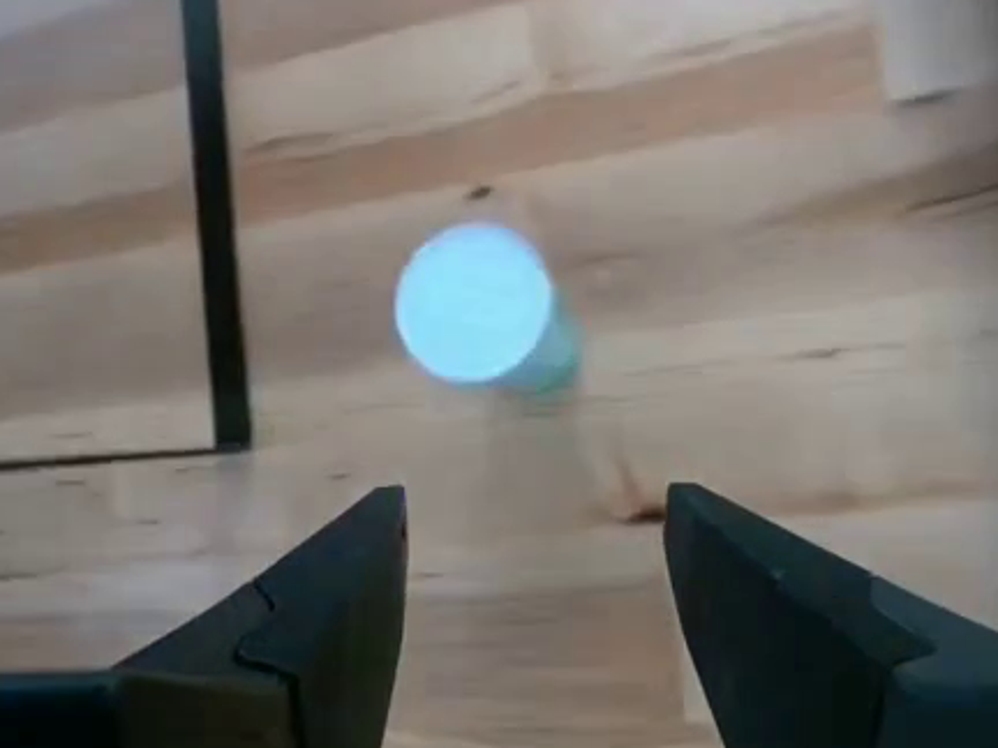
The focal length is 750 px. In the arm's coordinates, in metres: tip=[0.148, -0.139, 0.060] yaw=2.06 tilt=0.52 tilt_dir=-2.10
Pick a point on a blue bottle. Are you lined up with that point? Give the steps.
Blue bottle: at (479, 310)
Spot straight below the gripper: (606, 486)
Error right in the picture ≈ -0.013 m
Error up in the picture ≈ 0.032 m
Picture right, in the arm's axes = (cos(yaw), sin(yaw)) = (cos(2.06), sin(2.06)) = (-0.470, 0.883)
Picture up, in the arm's axes = (-sin(yaw), cos(yaw)) = (-0.883, -0.470)
Move = error right * picture right + error up * picture up = -0.013 * (-0.470, 0.883) + 0.032 * (-0.883, -0.470) = (-0.022, -0.027) m
Target = tip + move = (0.148, -0.139) + (-0.022, -0.027) = (0.126, -0.166) m
Length of the move = sqrt((-0.022)^2 + (-0.027)^2) = 0.035 m
Lined up (within 0.02 m)? 0.035 >= 0.02, so no
